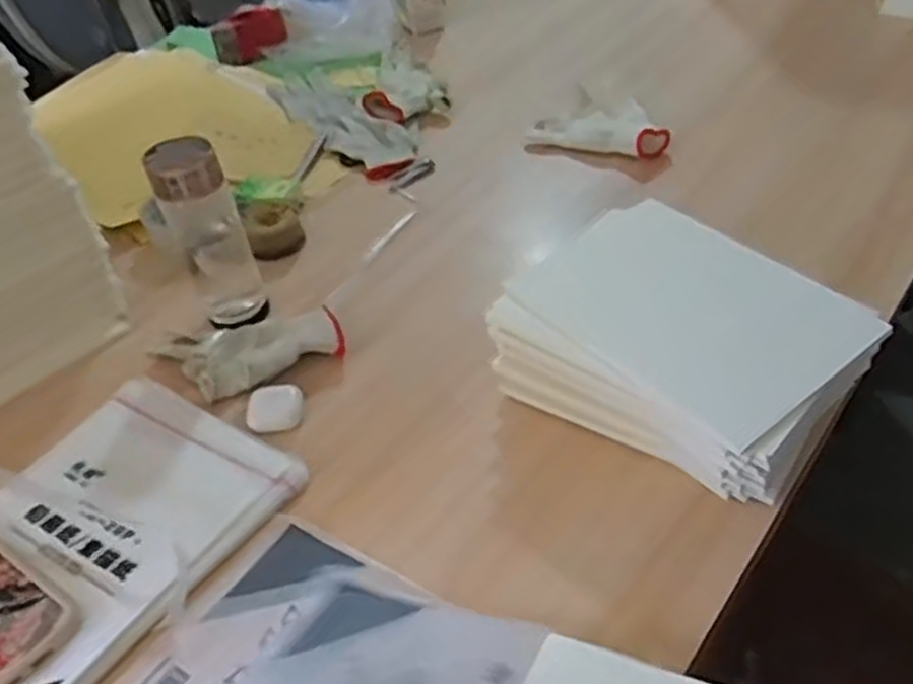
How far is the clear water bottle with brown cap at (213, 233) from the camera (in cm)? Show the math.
Edge pixels: (169, 139), (247, 324)
Actual size ≈ 20.3 cm
Apparent size = √((247 − 169)² + (324 − 139)²) = 201 px
Focal length ≈ 800 px
Distance from the camera = focal length × actual size ÷ apparent size = 800 × 20.3 ÷ 201 = 80.8 cm
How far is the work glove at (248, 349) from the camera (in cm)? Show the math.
Edge pixels: (152, 354), (336, 317)
Actual size ≈ 18.8 cm
Apparent size = √((336 − 152)² + (354 − 317)²) = 188 px
Distance from the camera = focal length × actual size ÷ apparent size = 800 × 18.8 ÷ 188 = 80.0 cm
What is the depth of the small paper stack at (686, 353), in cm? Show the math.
Edge pixels: (514, 277), (814, 426)
Actual size ≈ 29.7 cm
Apparent size = √((814 − 514)² + (426 − 277)²) = 335 px
Distance from the camera = focal length × actual size ÷ apparent size = 800 × 29.7 ÷ 335 = 70.9 cm
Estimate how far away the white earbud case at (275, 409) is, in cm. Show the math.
Edge pixels: (245, 409), (304, 409)
Actual size ≈ 5.5 cm
Apparent size = 304 − 245 = 59 px
Distance from the camera = focal length × actual size ÷ apparent size = 800 × 5.5 ÷ 59 = 74.6 cm
